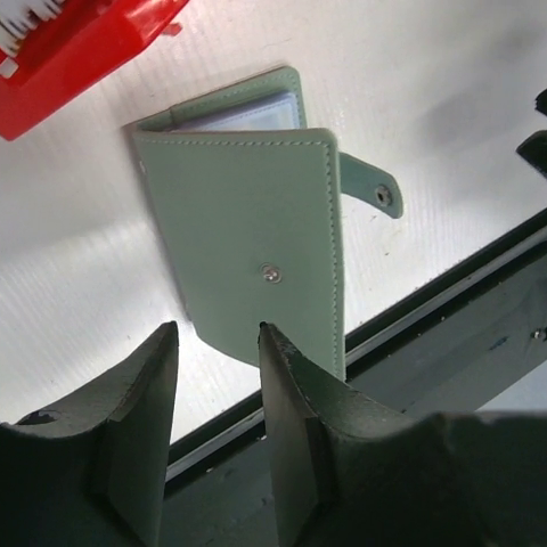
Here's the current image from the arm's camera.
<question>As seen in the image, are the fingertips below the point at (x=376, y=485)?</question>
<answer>no</answer>
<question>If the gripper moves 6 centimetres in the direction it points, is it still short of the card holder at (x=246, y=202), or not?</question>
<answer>no</answer>
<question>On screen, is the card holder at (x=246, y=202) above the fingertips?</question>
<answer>yes</answer>
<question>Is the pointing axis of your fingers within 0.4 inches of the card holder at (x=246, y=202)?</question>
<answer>no</answer>
